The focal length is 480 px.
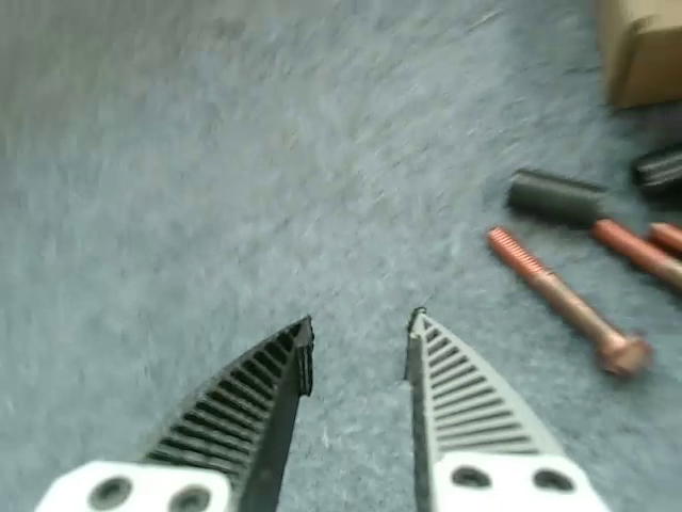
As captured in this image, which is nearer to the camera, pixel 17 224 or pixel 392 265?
pixel 392 265

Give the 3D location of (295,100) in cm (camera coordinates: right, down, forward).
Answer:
(-2.5, -8.7, 26.9)

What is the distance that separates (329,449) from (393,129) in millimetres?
154

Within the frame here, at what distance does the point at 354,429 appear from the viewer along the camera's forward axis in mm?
208

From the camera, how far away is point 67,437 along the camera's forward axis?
0.867 ft

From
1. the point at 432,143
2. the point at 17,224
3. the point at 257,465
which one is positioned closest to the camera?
the point at 257,465

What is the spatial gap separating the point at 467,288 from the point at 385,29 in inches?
5.87

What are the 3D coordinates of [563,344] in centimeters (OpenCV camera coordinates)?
(8.7, 3.4, 18.8)

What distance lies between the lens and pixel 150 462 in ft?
0.265

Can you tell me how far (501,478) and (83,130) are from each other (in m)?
0.346

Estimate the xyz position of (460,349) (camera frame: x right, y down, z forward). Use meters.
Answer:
(0.028, 0.021, 0.111)

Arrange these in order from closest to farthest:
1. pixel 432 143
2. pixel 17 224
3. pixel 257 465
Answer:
pixel 257 465 → pixel 432 143 → pixel 17 224

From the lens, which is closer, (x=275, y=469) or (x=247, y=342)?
(x=275, y=469)

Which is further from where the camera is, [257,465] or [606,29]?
[606,29]

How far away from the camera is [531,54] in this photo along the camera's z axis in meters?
0.226

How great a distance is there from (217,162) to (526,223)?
17.1 cm

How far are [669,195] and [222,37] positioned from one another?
25.9 cm

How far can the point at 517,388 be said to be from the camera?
0.622ft

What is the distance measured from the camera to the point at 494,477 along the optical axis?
0.244 feet

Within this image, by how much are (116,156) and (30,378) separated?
144 millimetres

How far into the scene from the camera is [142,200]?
0.292 meters

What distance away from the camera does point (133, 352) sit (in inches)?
10.37

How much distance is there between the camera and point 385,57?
0.255 meters
